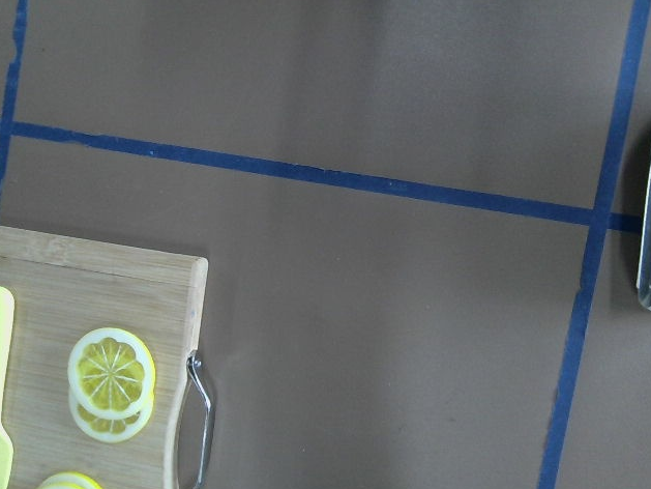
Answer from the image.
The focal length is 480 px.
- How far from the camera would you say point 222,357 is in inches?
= 13
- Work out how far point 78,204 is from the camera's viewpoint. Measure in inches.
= 13
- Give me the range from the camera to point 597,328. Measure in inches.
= 11
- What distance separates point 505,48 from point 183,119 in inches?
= 8
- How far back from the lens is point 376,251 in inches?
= 12
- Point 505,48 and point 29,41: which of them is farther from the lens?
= point 29,41
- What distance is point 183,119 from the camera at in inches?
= 13
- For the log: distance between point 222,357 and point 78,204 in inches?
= 6
